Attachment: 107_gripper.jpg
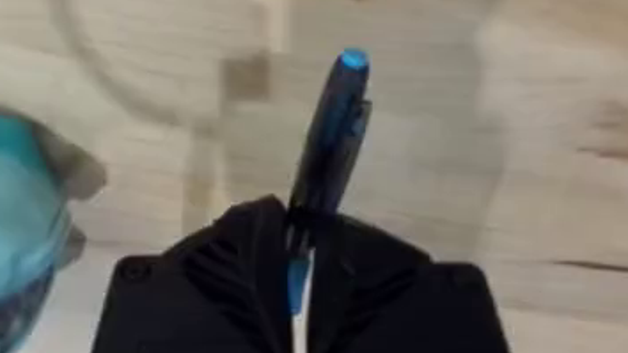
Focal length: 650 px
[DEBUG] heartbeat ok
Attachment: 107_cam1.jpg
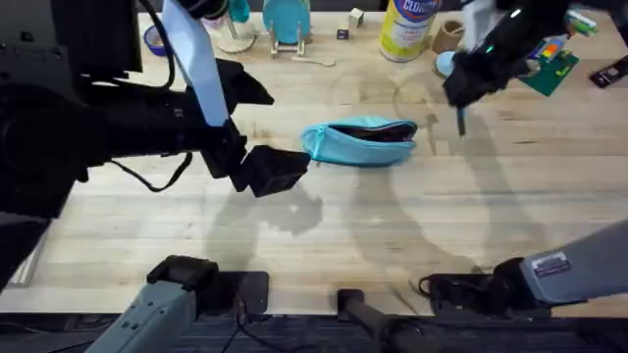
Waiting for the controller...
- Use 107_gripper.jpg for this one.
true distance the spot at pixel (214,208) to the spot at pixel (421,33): 12 cm
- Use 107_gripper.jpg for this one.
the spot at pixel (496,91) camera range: 28 cm
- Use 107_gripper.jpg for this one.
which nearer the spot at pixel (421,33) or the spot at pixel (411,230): the spot at pixel (421,33)
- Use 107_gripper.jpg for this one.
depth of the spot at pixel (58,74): 26 cm
